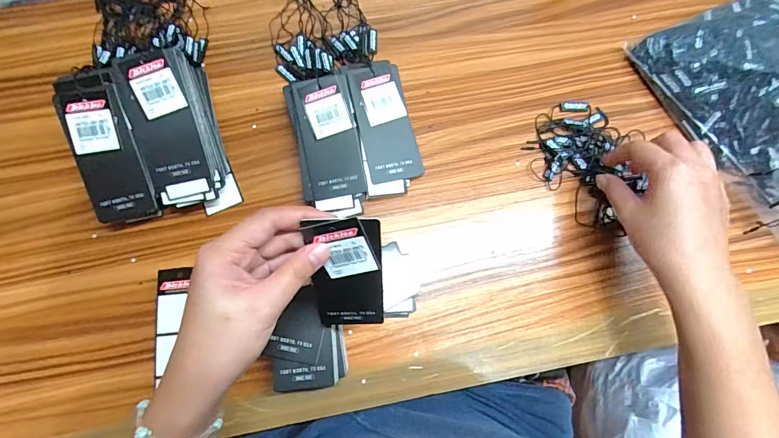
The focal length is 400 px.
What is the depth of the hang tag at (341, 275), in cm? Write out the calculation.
Opposite edges: (341, 219), (341, 325)
Real span ≈ 7.3 cm
Apparent span = 325 - 219 = 106 px
Depth = focal length * real span / apparent span = 400 * 7.3 / 106 = 27.5 cm
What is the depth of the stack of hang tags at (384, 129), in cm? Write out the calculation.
Opposite edges: (371, 61), (397, 193)
Real span ≈ 12.6 cm
Apparent span = sqrt((397 - 371)^2 + (193 - 61)^2) = 135 px
Depth = focal length * real span / apparent span = 400 * 12.6 / 135 = 37.3 cm
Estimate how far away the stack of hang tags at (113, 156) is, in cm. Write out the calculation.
Opposite edges: (74, 74), (132, 222)
Real span ≈ 13.8 cm
Apparent span = sqrt((132 - 74)^2 + (222 - 74)^2) = 159 px
Depth = focal length * real span / apparent span = 400 * 13.8 / 159 = 34.7 cm
